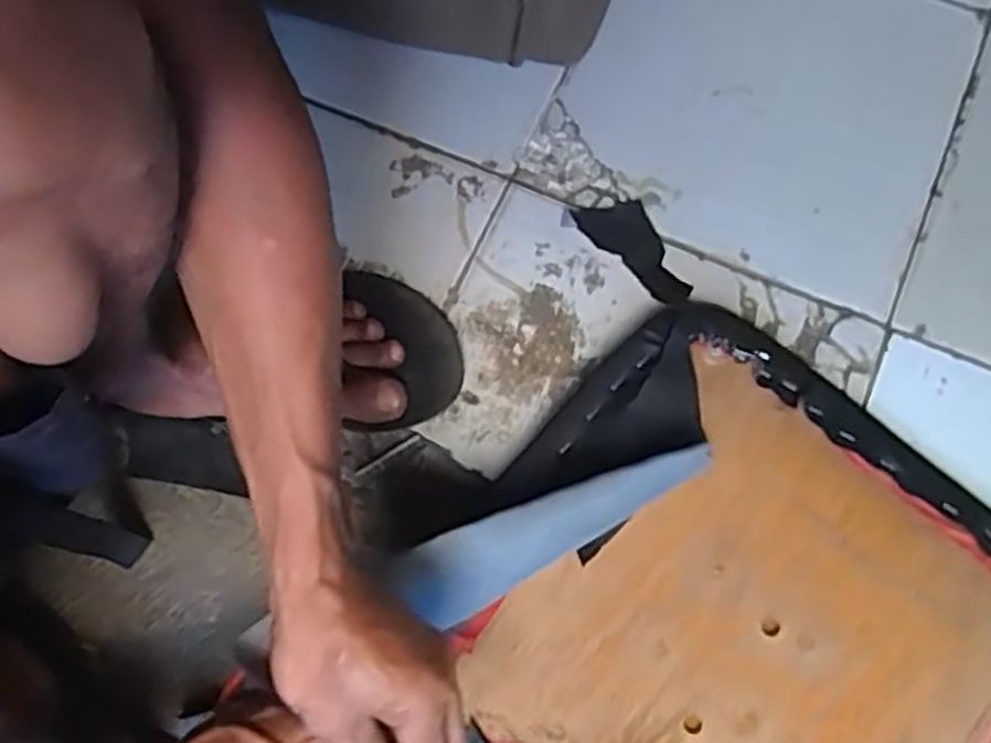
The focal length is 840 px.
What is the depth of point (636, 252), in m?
0.625
